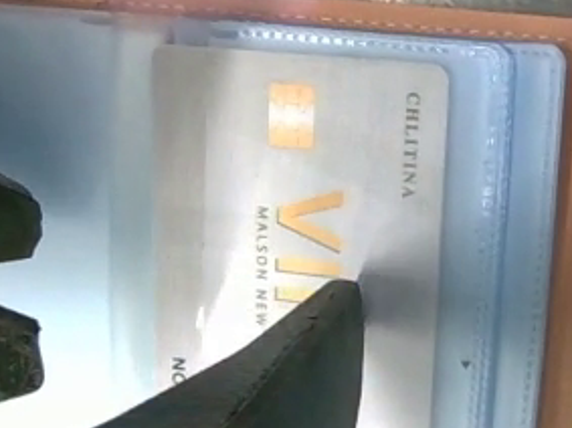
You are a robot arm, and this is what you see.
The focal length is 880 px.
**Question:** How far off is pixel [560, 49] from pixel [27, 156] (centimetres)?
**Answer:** 10.3

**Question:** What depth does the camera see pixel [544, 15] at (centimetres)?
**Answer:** 14.1

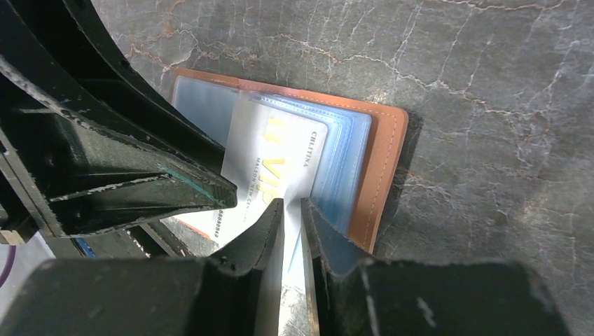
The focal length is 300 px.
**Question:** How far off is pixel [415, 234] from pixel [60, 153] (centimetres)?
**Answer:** 15.8

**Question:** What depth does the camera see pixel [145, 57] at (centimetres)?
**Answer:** 23.2

